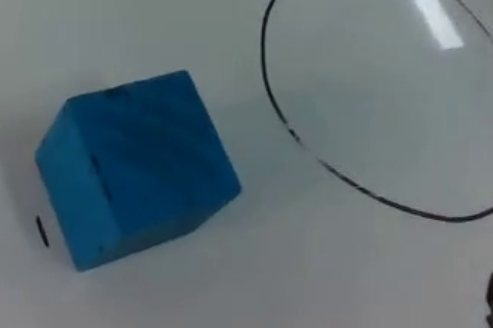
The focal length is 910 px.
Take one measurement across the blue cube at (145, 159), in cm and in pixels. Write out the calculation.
Actual size ≈ 6.7 cm
Endpoints: (50, 194), (216, 133)
Apparent size = √((216 - 50)² + (194 - 133)²) = 177 px
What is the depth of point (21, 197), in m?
0.339
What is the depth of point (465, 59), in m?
0.460
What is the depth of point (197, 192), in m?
0.304
